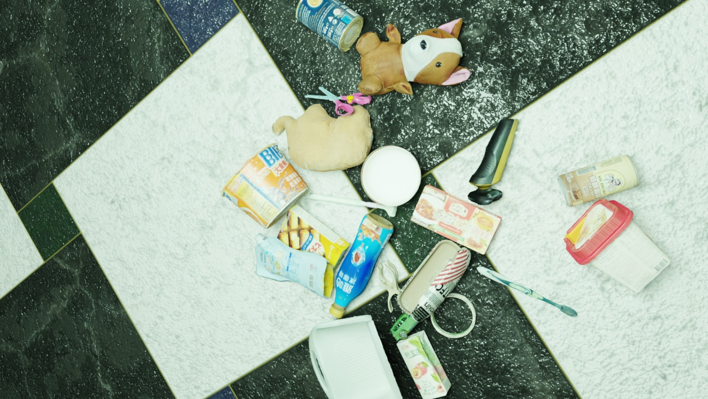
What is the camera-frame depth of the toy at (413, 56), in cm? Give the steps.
Opposite edges: (359, 82), (470, 73)
Real size across the line of sight ≈ 20.0 cm
Apparent size = √((470 − 359)² + (82 − 73)²) = 111 px
Focal length ≈ 510 px
Distance = focal length × real size ÷ apparent size = 510 × 20.0 ÷ 111 = 91.9 cm
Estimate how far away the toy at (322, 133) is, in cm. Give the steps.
Opposite edges: (272, 130), (372, 130)
Real size across the line of sight ≈ 19.6 cm
Apparent size = 372 − 272 = 100 px
Distance = focal length × real size ÷ apparent size = 510 × 19.6 ÷ 100 = 100.0 cm
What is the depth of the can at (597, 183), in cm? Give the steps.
Opposite edges: (562, 192), (635, 168)
Real size across the line of sight ≈ 13.1 cm
Apparent size = √((635 − 562)² + (192 − 168)²) = 77 px
Distance = focal length × real size ÷ apparent size = 510 × 13.1 ÷ 77 = 86.8 cm
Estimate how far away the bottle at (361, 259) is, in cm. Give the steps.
Opposite edges: (382, 217), (333, 316)
Real size across the line of sight ≈ 21.9 cm
Apparent size = √((382 − 333)² + (316 − 217)²) = 110 px
Distance = focal length × real size ÷ apparent size = 510 × 21.9 ÷ 110 = 101.5 cm
